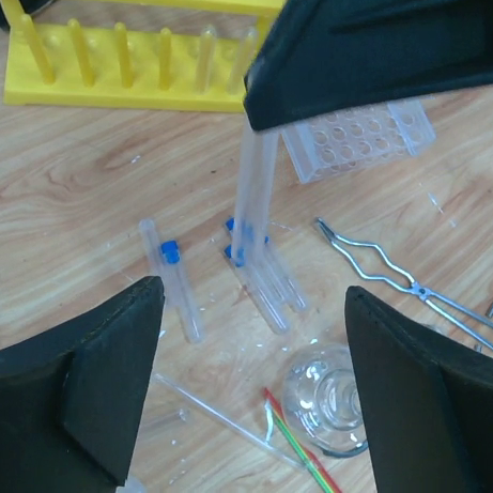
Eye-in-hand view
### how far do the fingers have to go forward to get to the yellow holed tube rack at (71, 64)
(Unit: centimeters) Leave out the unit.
26.4

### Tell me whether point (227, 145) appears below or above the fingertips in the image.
above

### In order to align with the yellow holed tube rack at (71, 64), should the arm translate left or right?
left

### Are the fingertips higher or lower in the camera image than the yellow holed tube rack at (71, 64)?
lower

